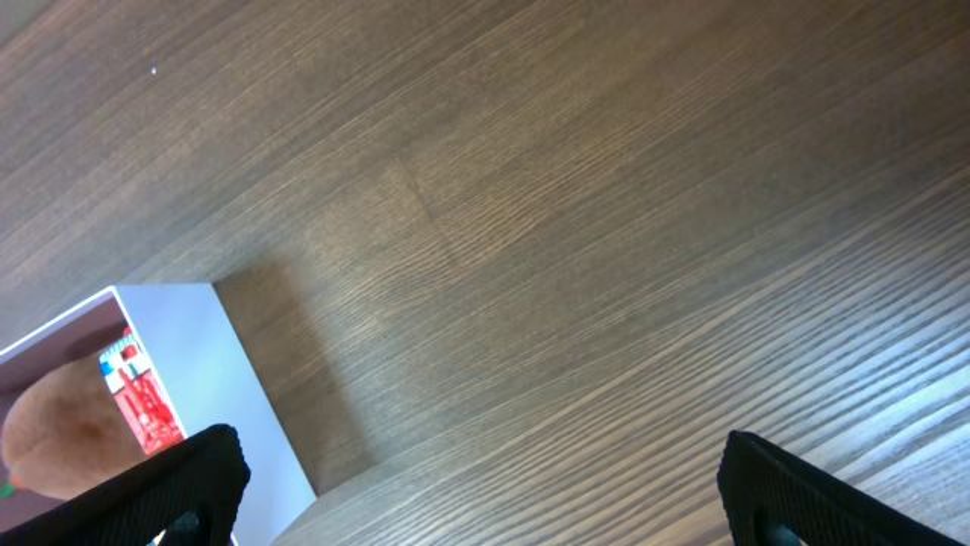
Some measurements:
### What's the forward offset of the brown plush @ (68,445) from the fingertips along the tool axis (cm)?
Around 17.0 cm to go.

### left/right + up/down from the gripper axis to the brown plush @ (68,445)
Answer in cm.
Go 27.1 cm left and 16.6 cm down.

